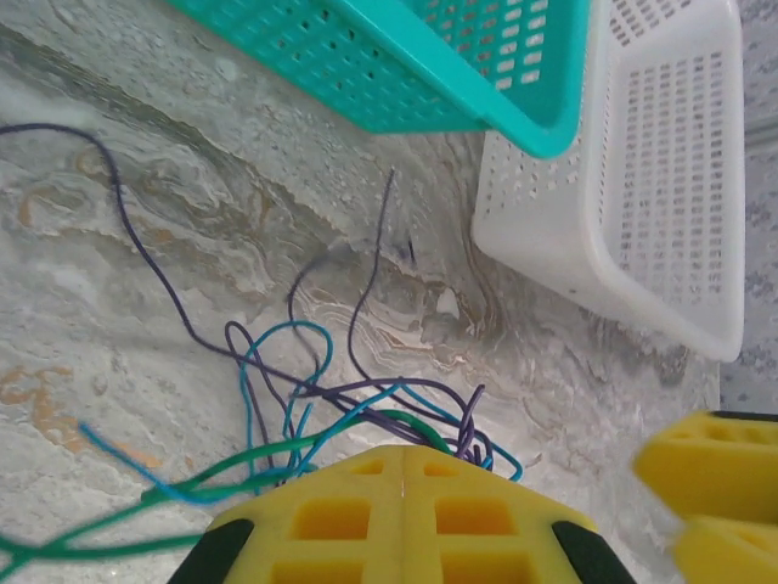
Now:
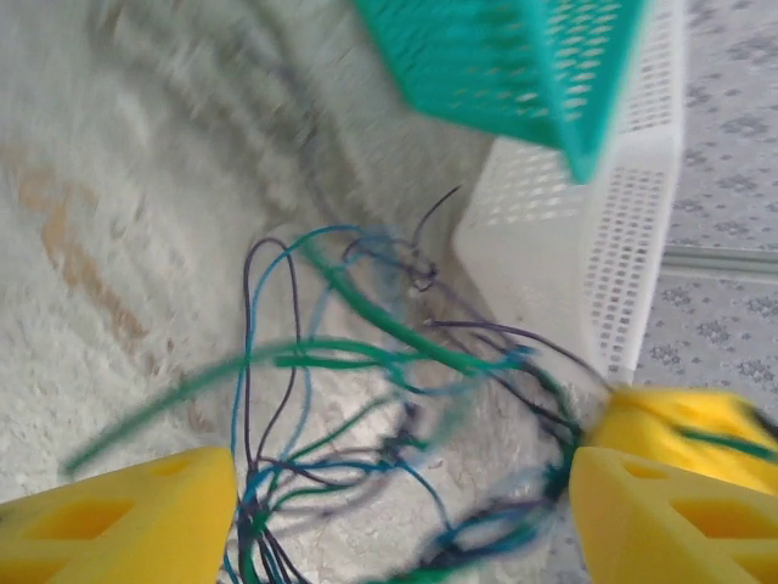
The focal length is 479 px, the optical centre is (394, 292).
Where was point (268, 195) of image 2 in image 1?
[238, 288]
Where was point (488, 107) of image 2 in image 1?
[427, 112]
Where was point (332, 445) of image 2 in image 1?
hidden
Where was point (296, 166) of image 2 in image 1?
[259, 248]
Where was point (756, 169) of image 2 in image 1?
out of view
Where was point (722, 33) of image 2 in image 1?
out of view
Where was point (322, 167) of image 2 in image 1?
[289, 235]
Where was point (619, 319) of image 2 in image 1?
[708, 241]
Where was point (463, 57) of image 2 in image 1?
[376, 78]
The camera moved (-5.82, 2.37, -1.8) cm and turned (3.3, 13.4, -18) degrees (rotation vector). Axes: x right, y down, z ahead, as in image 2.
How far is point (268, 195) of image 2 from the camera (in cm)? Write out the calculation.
Same point in image 1: (238, 288)
Lens distortion: small
With the camera's turn undone = (238, 288) rotated by (-3.3, -13.4, 18) degrees = (109, 244)
Shift in x = 109 - 268 = -159 px
Pixels from centre = 109 - 394 = -285 px
Depth = (focal length × move right - pixels from centre × move ahead) / shift = (479 × (-5.82) - (-285) × (-1.8)) / (-159) = (-2787.78 - 513) / (-159) = -3300.78 / (-159) = 20.8 cm
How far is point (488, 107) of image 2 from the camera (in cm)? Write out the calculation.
Same point in image 1: (427, 112)
Lens distortion: small
With the camera's turn undone = (427, 112) rotated by (-3.3, -13.4, 18) degrees = (366, 144)
Shift in x = 366 - 488 = -122 px
Pixels from centre = 366 - 394 = -28 px
Depth = (focal length × move right - pixels from centre × move ahead) / shift = (479 × (-5.82) - (-28) × (-1.8)) / (-122) = (-2787.78 - 50.4) / (-122) = -2838.18 / (-122) = 23.3 cm
